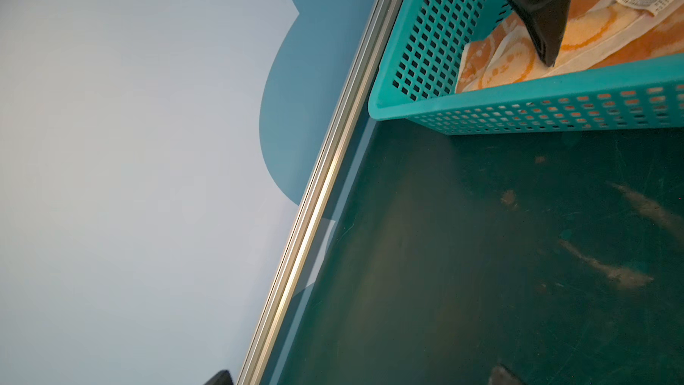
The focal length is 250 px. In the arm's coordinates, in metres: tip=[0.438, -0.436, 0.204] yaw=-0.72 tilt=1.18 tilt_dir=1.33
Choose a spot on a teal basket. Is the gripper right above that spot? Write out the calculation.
Teal basket: at (551, 88)
Going straight down, the gripper lands at: (529, 363)
Gap right in the image ≈ 0.084 m
Gap up in the image ≈ 0.139 m
Image right, in the arm's axes = (cos(yaw), sin(yaw)) = (cos(-0.72), sin(-0.72)) = (0.752, -0.659)
Image up, in the arm's axes = (-sin(yaw), cos(yaw)) = (0.659, 0.752)
Move = gap right · image right + gap up · image up = 0.084 · (0.752, -0.659) + 0.139 · (0.659, 0.752) = (0.155, 0.049) m
Target = tip + move = (0.438, -0.436) + (0.155, 0.049) = (0.593, -0.387) m
Length of the move = √(0.155² + 0.049²) = 0.163 m
Lined up (within 0.02 m)? 0.163 ≥ 0.02, so no
